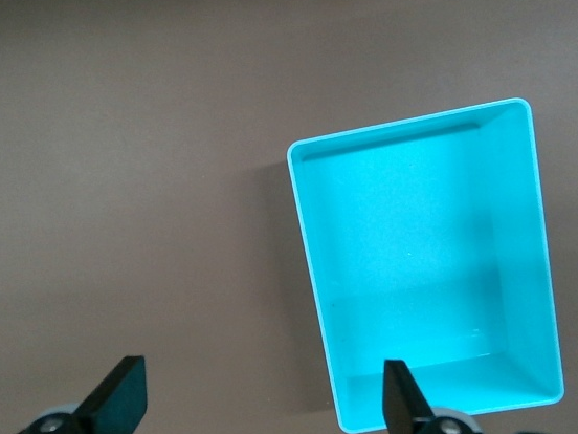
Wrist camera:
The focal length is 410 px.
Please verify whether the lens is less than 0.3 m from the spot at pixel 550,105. Nope.
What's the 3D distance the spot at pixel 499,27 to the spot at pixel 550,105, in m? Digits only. 0.112
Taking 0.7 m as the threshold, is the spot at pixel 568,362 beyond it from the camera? Nope.
